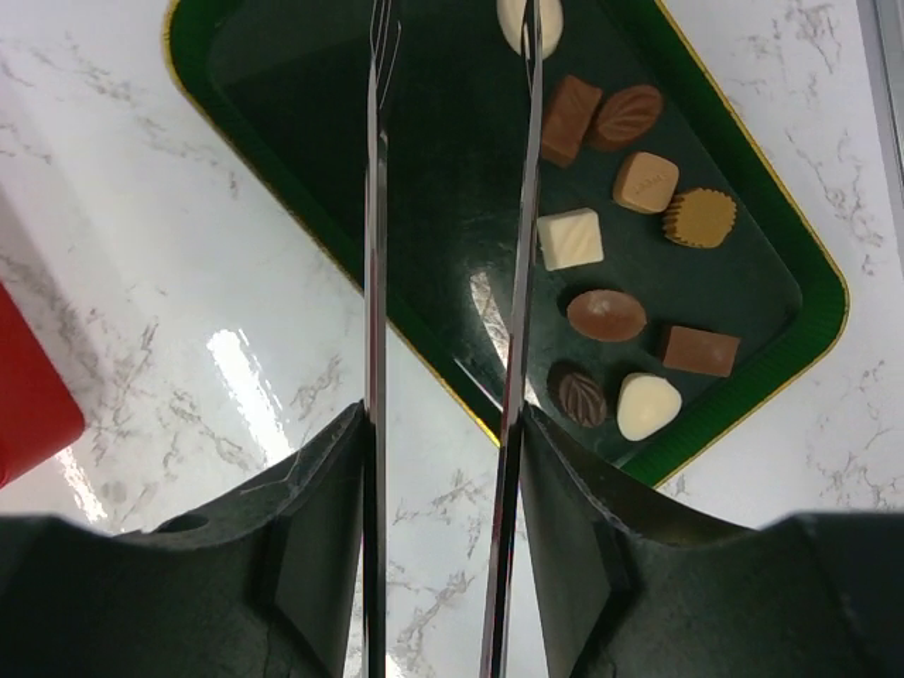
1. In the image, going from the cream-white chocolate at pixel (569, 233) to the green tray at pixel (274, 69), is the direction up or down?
Up.
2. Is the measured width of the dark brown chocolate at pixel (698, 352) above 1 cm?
Yes.
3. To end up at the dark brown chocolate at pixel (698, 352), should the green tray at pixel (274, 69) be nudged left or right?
Right.
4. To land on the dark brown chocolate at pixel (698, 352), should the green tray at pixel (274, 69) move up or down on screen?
Down.
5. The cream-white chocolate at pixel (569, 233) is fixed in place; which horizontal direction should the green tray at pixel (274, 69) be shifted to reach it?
Right.
